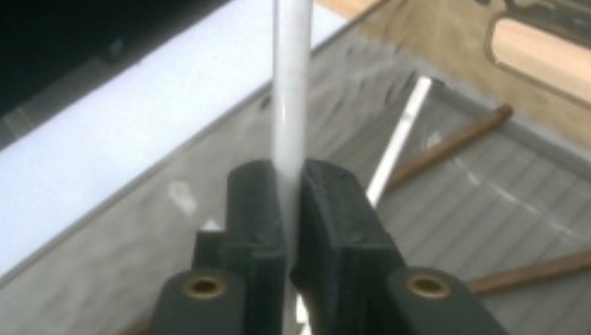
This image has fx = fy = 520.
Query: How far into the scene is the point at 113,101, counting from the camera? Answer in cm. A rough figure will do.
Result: Roughly 34 cm.
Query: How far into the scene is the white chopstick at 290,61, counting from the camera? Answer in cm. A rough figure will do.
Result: Roughly 9 cm.
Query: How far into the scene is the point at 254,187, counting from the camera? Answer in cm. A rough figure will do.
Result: Roughly 9 cm.
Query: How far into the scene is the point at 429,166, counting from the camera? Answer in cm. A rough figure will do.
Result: Roughly 28 cm.
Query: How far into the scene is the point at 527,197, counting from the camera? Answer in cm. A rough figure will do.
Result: Roughly 26 cm.
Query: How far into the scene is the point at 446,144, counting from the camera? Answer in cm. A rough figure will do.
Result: Roughly 28 cm.
